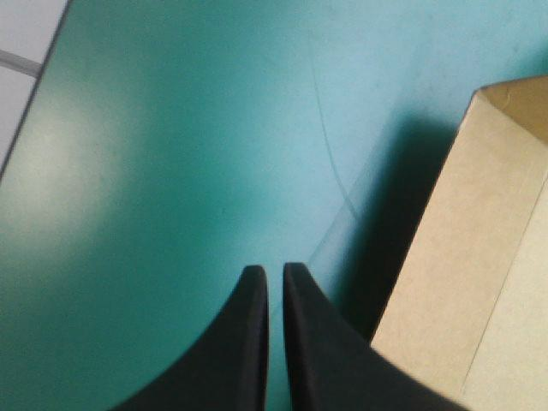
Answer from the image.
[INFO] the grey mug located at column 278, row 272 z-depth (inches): Grey mug not visible.
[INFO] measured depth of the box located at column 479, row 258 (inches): 11
